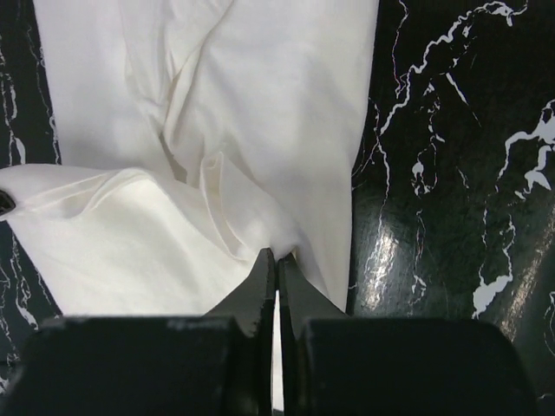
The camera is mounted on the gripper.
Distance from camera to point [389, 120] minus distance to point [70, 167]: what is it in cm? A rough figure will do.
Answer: -3cm.
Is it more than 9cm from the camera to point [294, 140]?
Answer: Yes.
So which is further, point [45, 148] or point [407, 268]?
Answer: Point [45, 148].
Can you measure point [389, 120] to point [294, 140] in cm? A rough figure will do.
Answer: 5cm.
